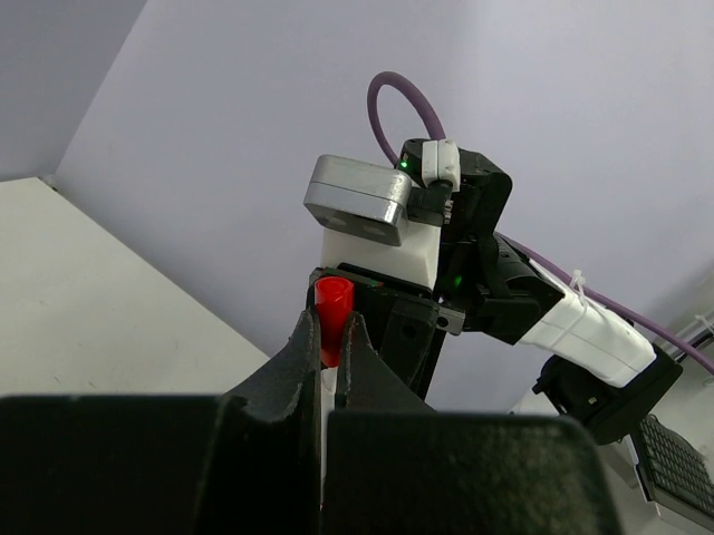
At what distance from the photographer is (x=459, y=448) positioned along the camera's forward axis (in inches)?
1.27

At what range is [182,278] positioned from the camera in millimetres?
828

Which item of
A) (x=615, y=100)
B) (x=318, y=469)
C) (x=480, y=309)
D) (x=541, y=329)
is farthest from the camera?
(x=615, y=100)

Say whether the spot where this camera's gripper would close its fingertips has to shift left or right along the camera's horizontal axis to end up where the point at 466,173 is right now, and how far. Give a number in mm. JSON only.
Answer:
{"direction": "right", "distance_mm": 71}

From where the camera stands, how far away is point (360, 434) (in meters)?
0.033

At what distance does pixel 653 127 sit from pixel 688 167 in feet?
0.281

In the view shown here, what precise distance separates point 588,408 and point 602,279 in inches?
13.94

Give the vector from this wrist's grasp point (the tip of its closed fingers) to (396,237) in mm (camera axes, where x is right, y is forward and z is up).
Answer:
(24, 47, 32)

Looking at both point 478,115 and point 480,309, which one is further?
point 478,115

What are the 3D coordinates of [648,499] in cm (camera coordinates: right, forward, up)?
(41.3, 60.8, -32.3)

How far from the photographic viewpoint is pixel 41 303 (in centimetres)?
55.3

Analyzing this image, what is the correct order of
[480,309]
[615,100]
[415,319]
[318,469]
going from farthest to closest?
[615,100] → [480,309] → [415,319] → [318,469]

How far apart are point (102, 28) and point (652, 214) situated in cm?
89.2

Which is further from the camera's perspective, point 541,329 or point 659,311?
point 659,311

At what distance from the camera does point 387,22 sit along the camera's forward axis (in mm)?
648

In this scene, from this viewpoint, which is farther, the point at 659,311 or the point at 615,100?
the point at 659,311

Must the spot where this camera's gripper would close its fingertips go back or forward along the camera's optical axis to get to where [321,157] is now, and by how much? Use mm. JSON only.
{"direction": "forward", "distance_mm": 36}

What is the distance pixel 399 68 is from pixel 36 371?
2.059 feet

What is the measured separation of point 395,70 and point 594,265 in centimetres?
45.5

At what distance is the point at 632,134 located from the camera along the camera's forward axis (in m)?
0.653

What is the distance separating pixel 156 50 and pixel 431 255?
2.294 feet

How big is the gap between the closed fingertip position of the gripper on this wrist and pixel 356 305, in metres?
0.068

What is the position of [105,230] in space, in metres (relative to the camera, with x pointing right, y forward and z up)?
(-0.458, 0.794, 0.074)

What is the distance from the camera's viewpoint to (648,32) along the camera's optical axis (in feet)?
1.999

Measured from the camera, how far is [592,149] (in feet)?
2.191

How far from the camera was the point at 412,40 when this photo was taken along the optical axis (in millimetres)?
651

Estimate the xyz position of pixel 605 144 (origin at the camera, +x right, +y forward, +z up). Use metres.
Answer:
(0.383, 0.663, 0.193)
